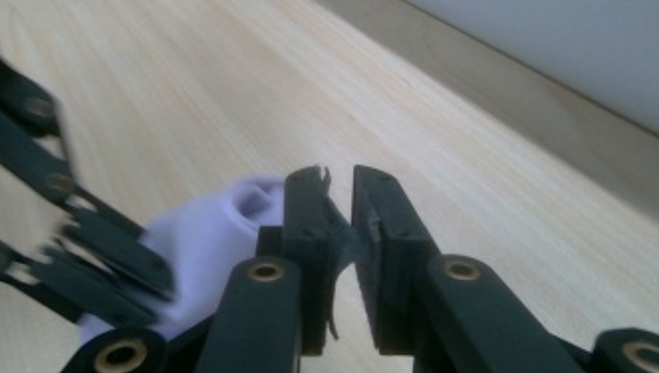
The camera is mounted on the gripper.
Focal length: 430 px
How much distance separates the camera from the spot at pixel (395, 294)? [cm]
About 7.5 centimetres.

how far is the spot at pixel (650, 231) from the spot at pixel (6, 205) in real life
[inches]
About 11.2 inches.

